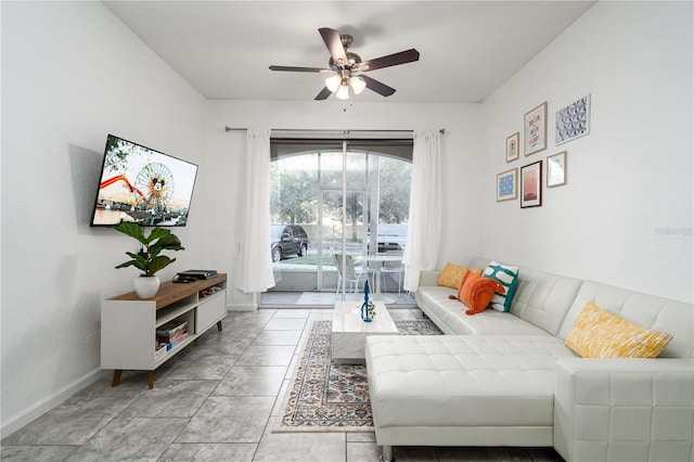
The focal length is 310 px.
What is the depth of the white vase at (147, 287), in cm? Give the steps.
Opposite edges: (133, 285), (160, 285)
Real size ≈ 19.7 cm
Size in the image = 160 − 133 = 27 px
Distance = focal length × real size / size in the image = 310 × 19.7 / 27 = 226.2 cm
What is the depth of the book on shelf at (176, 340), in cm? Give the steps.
Opposite edges: (165, 347), (186, 330)
Real size ≈ 22.2 cm
Size in the image = √((186 − 165)² + (347 − 330)²) = 27 px
Distance = focal length × real size / size in the image = 310 × 22.2 / 27 = 254.9 cm
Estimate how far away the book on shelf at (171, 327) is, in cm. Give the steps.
Opposite edges: (156, 332), (187, 324)
Real size ≈ 27.6 cm
Size in the image = √((187 − 156)² + (332 − 324)²) = 32 px
Distance = focal length × real size / size in the image = 310 × 27.6 / 32 = 267.4 cm
